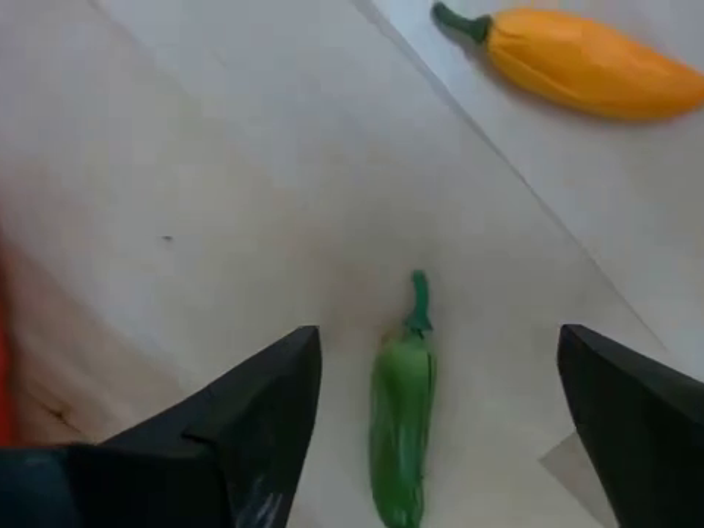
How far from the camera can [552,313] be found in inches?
4.46

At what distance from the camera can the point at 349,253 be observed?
113 millimetres

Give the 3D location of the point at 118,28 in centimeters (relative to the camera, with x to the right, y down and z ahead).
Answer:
(-5.0, -5.0, 10.7)

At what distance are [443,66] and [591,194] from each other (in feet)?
0.15

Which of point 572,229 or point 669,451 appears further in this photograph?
point 572,229

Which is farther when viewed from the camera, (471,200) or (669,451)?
(471,200)

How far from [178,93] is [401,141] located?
0.165 feet

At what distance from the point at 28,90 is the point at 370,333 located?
0.09m

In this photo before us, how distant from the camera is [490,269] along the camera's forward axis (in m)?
0.11

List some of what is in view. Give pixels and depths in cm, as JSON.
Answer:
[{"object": "small green chili", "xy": [404, 404], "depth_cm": 11.1}, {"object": "orange chili", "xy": [596, 63], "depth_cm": 9.4}]

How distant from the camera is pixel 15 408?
0.401 ft

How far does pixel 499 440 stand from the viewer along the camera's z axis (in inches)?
4.70

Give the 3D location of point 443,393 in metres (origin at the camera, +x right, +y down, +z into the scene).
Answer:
(0.023, 0.032, 0.118)

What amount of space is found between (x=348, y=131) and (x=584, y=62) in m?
0.05

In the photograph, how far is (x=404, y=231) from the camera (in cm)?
11.2

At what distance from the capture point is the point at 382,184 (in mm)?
110

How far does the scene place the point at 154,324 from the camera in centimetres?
11.8

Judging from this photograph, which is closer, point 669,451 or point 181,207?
point 669,451
